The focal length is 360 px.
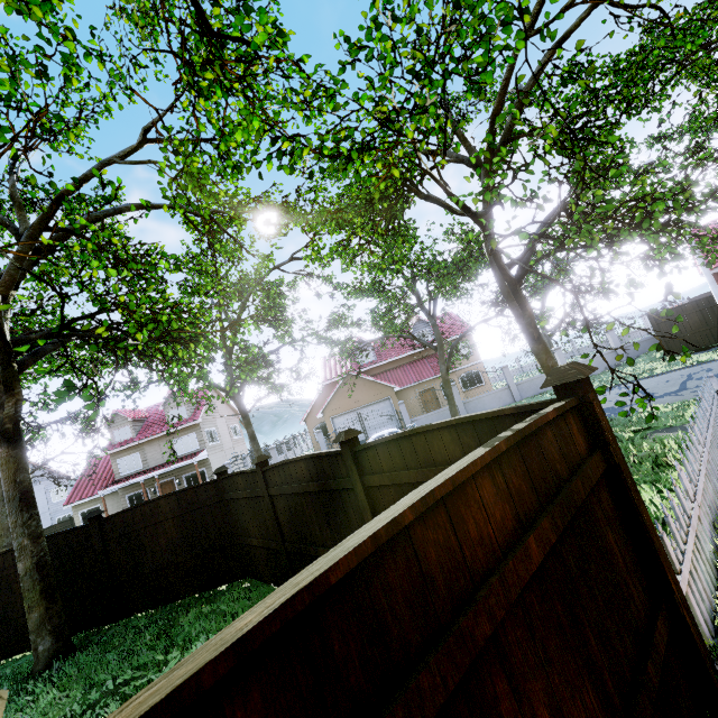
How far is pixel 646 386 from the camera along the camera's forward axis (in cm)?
1487

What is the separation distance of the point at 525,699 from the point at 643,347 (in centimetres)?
2883

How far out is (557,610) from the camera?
1.69 meters

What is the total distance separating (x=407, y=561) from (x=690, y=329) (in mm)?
24753

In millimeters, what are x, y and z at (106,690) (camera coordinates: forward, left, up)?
(5375, 3788, -4963)

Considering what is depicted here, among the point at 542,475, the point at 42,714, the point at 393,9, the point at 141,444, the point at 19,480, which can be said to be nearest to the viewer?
the point at 542,475

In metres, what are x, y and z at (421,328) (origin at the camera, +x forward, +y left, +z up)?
(35.09, -6.09, 3.02)

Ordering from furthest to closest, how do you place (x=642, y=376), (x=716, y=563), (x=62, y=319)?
(x=642, y=376), (x=62, y=319), (x=716, y=563)

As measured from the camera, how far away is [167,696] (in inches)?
28.8

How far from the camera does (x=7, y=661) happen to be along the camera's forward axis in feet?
27.6

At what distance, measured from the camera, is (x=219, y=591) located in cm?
830

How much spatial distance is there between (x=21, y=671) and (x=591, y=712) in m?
11.1

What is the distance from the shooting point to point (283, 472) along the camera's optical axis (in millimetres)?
6219

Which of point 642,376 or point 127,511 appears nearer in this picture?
point 127,511

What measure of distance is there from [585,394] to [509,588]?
165 cm

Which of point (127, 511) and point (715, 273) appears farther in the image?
point (715, 273)

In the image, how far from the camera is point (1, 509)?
2234cm

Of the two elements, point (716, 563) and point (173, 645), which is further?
point (173, 645)

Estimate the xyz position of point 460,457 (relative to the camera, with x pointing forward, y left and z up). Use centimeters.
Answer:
(349, -99, -95)

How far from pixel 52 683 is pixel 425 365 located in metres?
30.4

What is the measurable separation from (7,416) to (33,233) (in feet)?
15.2

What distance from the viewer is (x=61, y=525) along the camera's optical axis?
33406 mm

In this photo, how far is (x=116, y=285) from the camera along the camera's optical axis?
4641 mm
